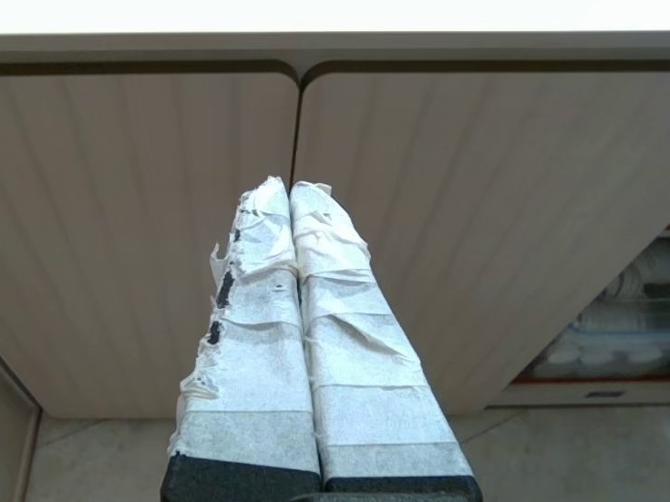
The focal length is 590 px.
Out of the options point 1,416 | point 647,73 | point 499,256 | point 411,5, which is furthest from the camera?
point 1,416

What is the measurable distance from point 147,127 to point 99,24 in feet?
0.322

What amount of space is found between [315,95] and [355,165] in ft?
0.313

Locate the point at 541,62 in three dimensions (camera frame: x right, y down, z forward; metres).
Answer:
(0.160, -0.150, 0.498)

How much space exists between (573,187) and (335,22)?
0.312 m

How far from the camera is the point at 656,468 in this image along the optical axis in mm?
1272

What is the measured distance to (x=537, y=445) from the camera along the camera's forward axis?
1.266 meters

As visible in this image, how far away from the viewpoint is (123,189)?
547mm

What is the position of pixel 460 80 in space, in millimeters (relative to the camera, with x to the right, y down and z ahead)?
(97, -134, 487)

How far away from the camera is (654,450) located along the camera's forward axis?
1.294 meters

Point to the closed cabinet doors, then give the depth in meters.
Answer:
[65, 232], 0.598 meters

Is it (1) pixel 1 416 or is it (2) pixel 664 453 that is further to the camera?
(2) pixel 664 453

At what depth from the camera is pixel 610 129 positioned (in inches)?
21.91

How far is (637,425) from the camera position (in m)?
1.321

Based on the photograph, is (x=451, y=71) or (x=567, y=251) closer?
(x=451, y=71)

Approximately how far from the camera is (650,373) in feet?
4.164

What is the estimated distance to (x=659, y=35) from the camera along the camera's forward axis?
0.477m

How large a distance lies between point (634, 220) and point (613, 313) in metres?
0.468
